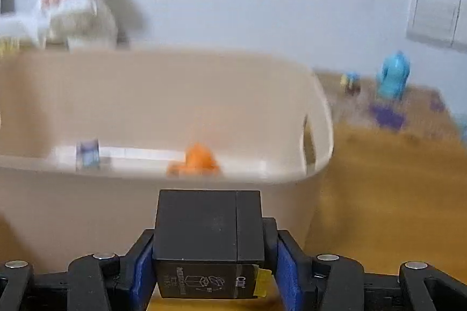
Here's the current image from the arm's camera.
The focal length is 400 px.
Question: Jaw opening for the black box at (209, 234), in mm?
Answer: About 35 mm.

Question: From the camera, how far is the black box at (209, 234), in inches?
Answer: The black box at (209, 234) sits about 5.0 in away.

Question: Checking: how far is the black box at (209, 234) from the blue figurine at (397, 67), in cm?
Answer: It comes to 53.6 cm.

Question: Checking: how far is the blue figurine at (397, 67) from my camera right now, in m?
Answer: 0.563 m from the camera.

